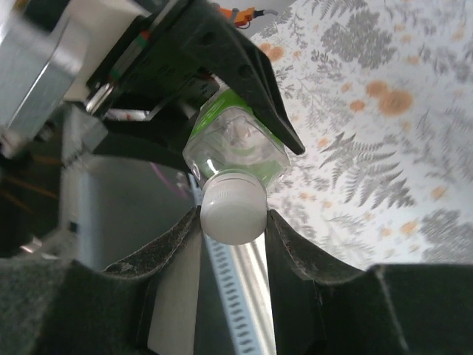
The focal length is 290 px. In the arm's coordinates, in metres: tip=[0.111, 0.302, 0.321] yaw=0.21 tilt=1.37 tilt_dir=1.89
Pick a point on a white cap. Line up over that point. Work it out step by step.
White cap: pixel (233, 210)
Where the gripper would land: (234, 213)
Gap right in the picture ≈ 0.008 m
Gap up in the picture ≈ -0.004 m
Picture right, in the arm's axes = (cos(yaw), sin(yaw)) = (cos(0.21), sin(0.21)) = (0.978, 0.208)
Picture up, in the arm's axes = (-sin(yaw), cos(yaw)) = (-0.208, 0.978)
Move = gap right × picture right + gap up × picture up = 0.008 × (0.978, 0.208) + (-0.004) × (-0.208, 0.978) = (0.009, -0.002) m
Target = tip + move = (0.111, 0.302) + (0.009, -0.002) = (0.120, 0.300) m
Distance to move = √(0.009² + (-0.002)²) = 0.009 m
Lined up already (within 0.02 m)? 0.009 < 0.02, so yes
